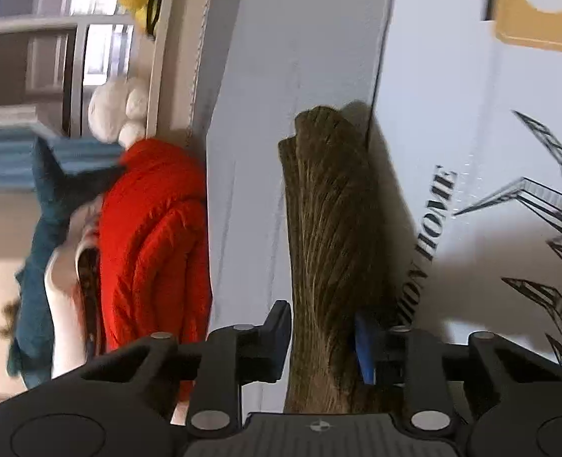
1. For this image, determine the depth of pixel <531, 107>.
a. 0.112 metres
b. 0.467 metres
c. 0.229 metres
a
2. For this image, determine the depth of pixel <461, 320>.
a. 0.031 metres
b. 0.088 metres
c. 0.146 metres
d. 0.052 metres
c
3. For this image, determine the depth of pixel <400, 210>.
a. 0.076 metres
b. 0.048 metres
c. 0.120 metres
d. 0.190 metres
d
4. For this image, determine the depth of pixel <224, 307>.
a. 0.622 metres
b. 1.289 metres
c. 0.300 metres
a
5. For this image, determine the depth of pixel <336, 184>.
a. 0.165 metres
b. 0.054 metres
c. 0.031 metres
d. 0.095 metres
a
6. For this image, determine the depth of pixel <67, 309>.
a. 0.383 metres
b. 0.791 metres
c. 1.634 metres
b
